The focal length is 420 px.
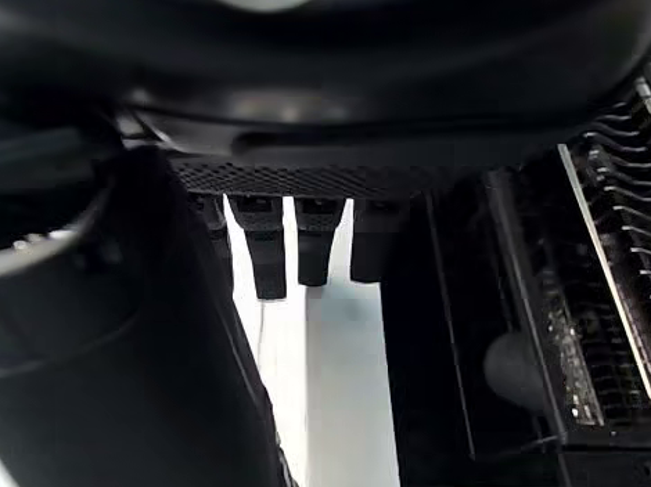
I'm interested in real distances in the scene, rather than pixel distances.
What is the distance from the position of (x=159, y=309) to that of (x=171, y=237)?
11 mm

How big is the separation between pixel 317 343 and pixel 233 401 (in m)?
0.126

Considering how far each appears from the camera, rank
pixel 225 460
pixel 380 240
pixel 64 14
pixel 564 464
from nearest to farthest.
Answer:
pixel 64 14
pixel 225 460
pixel 380 240
pixel 564 464

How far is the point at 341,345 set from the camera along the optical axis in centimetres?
19.6

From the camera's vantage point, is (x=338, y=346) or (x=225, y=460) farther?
(x=338, y=346)

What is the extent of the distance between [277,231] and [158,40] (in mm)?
93

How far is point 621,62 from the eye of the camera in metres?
0.053

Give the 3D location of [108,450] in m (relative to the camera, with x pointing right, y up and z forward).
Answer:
(-0.031, -0.030, 0.058)

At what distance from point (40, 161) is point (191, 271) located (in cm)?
2.4

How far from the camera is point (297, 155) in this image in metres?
0.061

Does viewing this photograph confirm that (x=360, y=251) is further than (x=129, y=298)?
Yes

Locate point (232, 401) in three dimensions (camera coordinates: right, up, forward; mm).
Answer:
(-16, -27, 70)

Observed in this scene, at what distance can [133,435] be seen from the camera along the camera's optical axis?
0.192 ft

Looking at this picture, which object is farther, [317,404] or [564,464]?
[564,464]

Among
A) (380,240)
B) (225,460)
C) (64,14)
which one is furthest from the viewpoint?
(380,240)

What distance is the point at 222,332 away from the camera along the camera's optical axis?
69mm

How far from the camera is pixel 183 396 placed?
62 millimetres

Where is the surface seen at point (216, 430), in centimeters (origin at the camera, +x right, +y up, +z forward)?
(-1.8, -3.1, 6.7)

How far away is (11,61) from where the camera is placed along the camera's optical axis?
4.8 cm

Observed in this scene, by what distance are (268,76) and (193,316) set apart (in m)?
0.036

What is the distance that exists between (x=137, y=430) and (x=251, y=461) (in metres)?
0.025

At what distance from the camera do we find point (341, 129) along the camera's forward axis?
5.7 cm

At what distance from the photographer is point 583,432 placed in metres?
0.238
